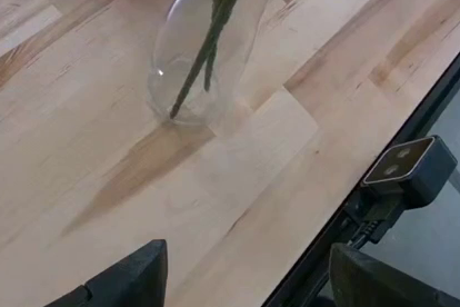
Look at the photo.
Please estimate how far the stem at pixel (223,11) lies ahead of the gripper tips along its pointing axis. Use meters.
0.088
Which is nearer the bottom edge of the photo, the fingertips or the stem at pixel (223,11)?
the fingertips
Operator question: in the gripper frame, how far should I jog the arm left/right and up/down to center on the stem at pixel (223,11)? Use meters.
left 0.009 and up 0.080
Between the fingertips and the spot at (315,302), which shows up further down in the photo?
the spot at (315,302)
